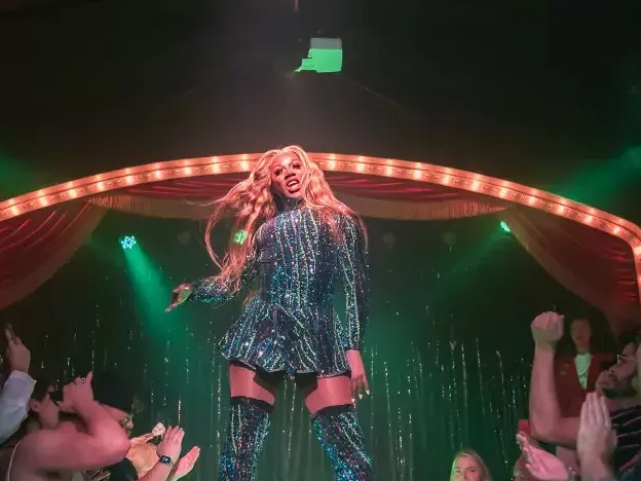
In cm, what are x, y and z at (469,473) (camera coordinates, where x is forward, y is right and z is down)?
(440, 75, 117)

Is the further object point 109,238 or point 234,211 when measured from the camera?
point 109,238

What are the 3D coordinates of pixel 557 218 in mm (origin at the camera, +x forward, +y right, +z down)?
(5097, 1369, -129)

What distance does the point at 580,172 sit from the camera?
4.55 metres

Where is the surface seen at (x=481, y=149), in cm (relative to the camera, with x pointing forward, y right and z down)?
(489, 89, -51)

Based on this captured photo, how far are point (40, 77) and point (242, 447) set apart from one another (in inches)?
82.1

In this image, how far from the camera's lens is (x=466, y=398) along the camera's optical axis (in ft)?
20.5

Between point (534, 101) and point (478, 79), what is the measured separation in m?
0.31

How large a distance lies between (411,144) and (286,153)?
125 cm

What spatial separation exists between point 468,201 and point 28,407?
2.90 meters

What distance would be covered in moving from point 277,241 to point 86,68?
1479 millimetres

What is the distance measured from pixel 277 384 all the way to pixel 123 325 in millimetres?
2479

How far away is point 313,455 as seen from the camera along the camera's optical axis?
685 centimetres

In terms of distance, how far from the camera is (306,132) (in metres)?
4.76

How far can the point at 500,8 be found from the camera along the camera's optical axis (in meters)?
3.93

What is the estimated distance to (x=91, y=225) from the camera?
5.15 metres

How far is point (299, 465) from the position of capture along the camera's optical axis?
6.82m

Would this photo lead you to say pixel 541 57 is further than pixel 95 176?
No

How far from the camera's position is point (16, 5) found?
3.71 meters

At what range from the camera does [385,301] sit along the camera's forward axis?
6232 mm
